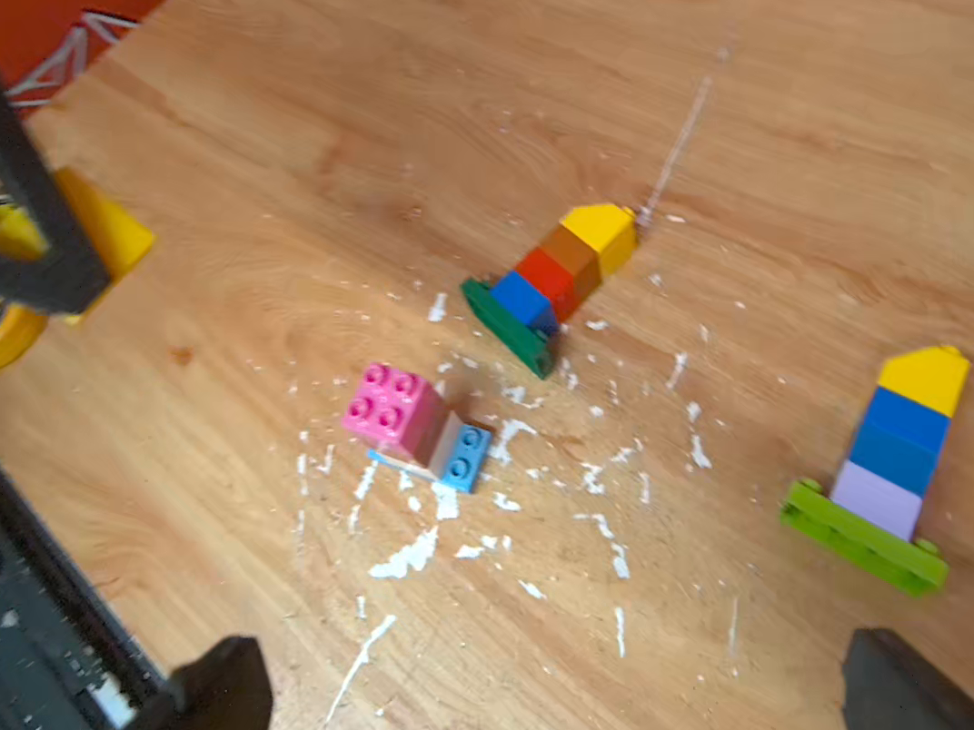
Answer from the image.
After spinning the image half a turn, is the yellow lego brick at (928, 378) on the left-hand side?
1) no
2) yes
2)
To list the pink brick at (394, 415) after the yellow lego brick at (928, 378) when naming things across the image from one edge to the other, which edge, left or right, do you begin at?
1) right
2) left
1)
